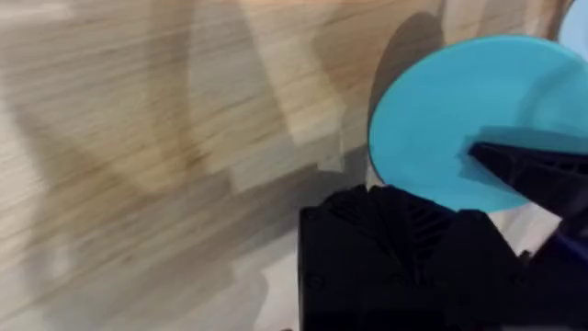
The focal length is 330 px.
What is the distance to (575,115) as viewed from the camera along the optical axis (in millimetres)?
173

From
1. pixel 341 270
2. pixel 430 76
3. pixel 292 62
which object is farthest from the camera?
pixel 430 76

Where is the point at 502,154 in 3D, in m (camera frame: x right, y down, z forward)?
(0.114, -0.008, 0.181)

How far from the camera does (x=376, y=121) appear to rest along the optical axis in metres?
0.191

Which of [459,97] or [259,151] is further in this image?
[459,97]

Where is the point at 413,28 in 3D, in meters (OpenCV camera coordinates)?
(0.070, -0.080, 0.191)

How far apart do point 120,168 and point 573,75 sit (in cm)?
20.9

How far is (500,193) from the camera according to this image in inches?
8.36

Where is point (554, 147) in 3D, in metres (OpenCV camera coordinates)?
(0.146, -0.012, 0.185)

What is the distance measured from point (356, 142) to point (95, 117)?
136 millimetres

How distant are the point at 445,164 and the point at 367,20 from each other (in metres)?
0.100

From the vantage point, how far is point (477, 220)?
0.153 metres

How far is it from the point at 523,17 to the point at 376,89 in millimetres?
176

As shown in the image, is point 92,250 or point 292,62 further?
point 292,62

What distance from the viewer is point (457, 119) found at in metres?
0.189

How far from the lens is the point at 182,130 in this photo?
13.0cm

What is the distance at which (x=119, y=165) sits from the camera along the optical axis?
12.1 cm

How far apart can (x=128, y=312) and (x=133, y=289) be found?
0.48 inches

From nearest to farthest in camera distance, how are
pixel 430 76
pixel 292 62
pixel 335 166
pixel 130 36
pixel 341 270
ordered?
pixel 130 36 < pixel 341 270 < pixel 292 62 < pixel 430 76 < pixel 335 166

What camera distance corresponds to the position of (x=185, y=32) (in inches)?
4.59

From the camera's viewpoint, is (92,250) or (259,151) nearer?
(92,250)

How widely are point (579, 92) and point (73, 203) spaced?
0.230 meters

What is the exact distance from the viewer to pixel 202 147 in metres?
0.139
